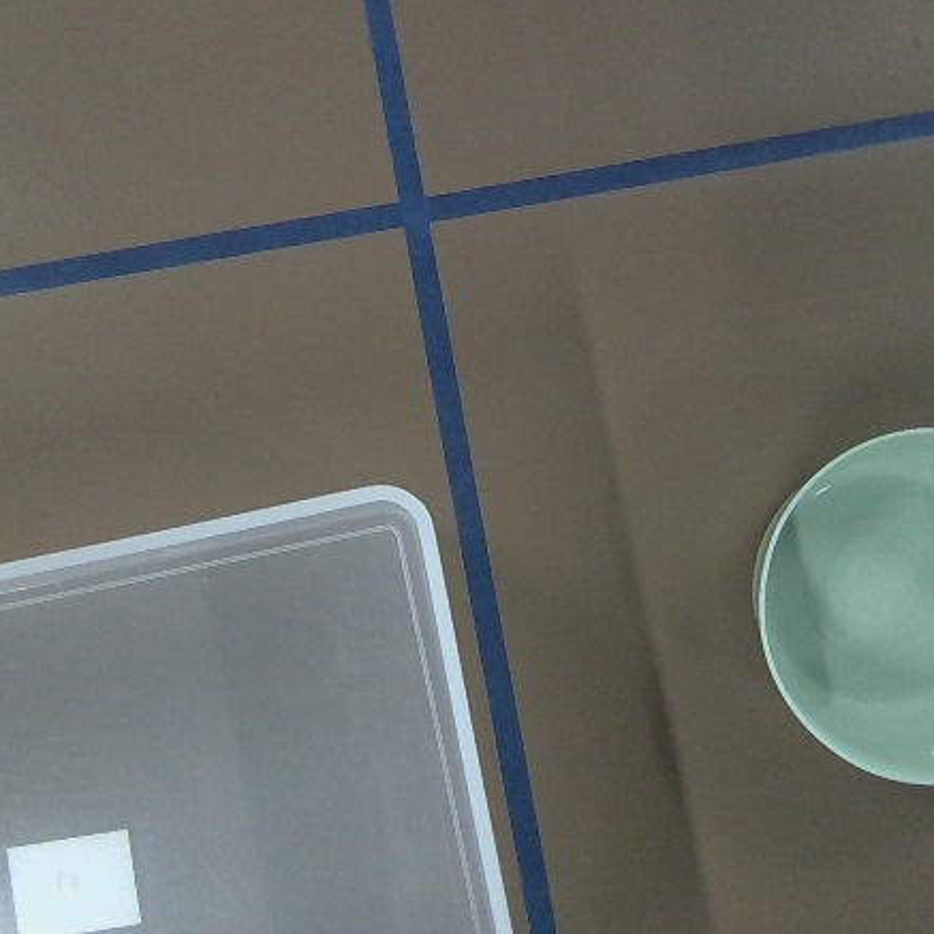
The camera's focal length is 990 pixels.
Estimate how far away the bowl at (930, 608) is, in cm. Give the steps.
Real size ≈ 12.4 cm
Edge pixels: (931, 428), (931, 785)
Size in the image = 785 − 428 = 357 px
Distance = focal length × real size ÷ size in the image = 990 × 12.4 ÷ 357 = 34.4 cm
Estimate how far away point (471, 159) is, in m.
0.377
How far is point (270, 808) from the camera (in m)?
0.362
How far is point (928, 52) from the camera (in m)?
0.383
